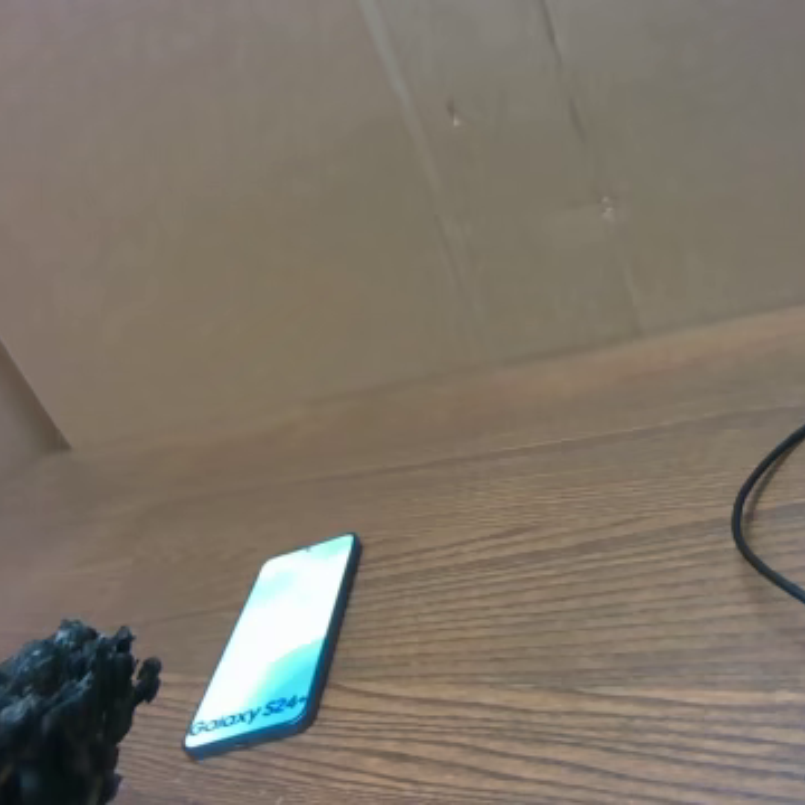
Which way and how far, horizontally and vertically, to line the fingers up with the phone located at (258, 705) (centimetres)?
left by 12.1 and down by 23.6
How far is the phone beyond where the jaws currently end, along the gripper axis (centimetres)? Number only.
20.9
